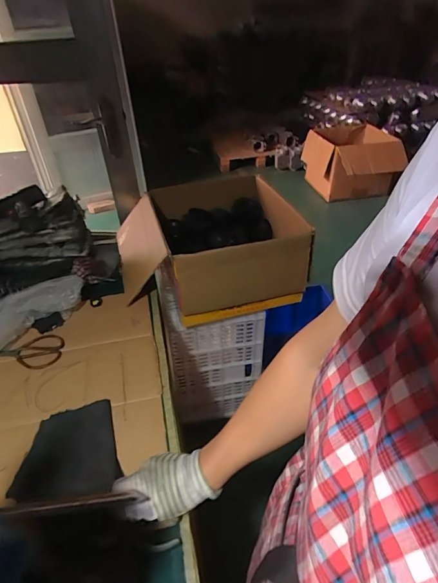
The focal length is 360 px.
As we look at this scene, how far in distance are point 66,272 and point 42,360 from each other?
367 millimetres

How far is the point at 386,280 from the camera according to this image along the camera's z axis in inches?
8.29

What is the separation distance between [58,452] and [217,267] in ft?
1.807

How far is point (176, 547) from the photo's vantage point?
21.56 inches

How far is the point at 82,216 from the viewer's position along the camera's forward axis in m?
1.125

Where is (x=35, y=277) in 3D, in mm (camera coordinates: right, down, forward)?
(-540, -43, 1068)

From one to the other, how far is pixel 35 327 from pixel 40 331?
23 mm

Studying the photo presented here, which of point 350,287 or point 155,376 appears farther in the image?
point 155,376

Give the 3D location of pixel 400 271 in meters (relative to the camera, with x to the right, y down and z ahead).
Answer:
(0.100, -0.011, 0.200)

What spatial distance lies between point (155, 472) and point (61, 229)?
828mm

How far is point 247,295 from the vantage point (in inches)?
41.36

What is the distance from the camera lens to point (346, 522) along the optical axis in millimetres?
195

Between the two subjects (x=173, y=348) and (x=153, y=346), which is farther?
(x=173, y=348)

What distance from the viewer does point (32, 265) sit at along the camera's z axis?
1106 mm

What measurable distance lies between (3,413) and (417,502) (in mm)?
800

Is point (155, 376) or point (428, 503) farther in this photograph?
point (155, 376)

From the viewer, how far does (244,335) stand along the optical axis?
121.5cm

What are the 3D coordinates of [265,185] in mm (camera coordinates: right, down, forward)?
(166, -378, 1290)

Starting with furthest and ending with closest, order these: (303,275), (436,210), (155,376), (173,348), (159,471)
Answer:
(173,348) → (303,275) → (155,376) → (159,471) → (436,210)

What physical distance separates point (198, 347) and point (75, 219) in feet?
1.822

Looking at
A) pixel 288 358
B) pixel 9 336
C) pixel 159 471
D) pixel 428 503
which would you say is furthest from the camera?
pixel 9 336

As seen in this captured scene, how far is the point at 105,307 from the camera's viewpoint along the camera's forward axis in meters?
0.994

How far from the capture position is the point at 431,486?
14.9 centimetres
